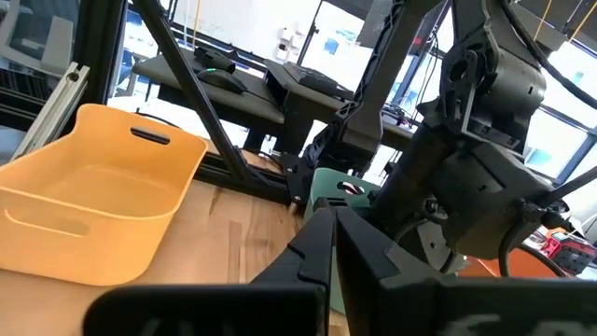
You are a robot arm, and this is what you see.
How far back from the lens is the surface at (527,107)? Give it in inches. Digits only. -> 9.7
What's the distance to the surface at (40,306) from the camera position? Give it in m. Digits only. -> 0.207
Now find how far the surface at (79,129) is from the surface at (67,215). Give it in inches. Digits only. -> 7.2
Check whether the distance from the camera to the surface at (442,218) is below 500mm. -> yep
